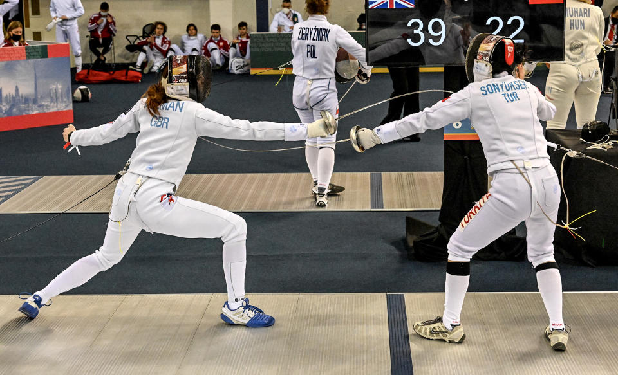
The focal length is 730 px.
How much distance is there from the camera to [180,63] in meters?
3.13

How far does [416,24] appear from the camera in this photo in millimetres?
3734

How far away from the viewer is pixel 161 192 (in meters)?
3.12

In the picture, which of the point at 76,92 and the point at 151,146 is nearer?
the point at 151,146

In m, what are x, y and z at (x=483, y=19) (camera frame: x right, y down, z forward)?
(0.90, -0.86, 3.72)

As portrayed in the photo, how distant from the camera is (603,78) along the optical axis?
9461 mm

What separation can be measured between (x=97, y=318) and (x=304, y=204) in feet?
6.91

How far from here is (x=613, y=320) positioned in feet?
11.0

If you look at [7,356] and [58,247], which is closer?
[7,356]

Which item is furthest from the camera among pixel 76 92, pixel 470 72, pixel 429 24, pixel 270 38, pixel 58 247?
pixel 270 38

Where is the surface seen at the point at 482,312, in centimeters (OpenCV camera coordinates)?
(83, 60, 346)

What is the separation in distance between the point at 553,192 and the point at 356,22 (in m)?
10.8

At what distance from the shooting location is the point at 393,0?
12.2ft

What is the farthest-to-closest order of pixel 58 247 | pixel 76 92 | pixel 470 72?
1. pixel 76 92
2. pixel 58 247
3. pixel 470 72

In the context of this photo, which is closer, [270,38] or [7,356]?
[7,356]

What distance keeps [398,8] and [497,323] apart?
1644 millimetres

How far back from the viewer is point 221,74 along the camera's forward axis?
40.0ft

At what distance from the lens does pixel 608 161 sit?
3.92 m

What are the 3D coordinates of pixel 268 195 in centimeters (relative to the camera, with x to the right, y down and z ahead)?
(-31, 6, 552)

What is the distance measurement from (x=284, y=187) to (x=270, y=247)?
1.29 metres

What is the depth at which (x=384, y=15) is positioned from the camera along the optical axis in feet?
12.3

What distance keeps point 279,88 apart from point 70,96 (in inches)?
125

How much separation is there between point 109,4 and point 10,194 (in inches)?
329
